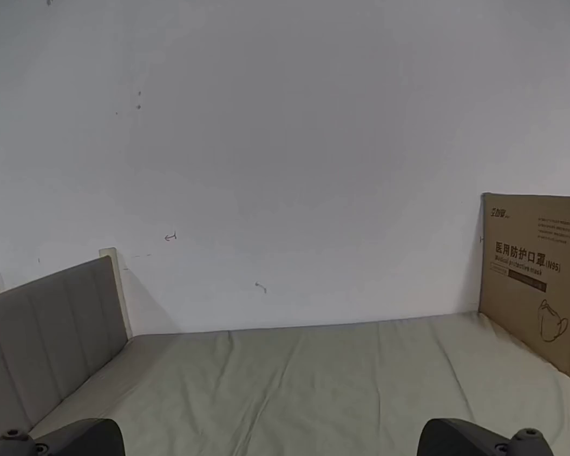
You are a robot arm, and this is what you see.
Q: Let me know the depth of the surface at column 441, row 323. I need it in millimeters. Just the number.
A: 1046
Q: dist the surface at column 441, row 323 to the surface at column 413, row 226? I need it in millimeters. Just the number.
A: 388
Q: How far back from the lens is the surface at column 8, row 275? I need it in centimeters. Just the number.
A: 116.0
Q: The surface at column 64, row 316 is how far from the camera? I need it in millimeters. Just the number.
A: 750
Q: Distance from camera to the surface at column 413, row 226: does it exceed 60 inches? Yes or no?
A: no
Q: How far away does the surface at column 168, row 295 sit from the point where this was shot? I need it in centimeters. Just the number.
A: 116.3
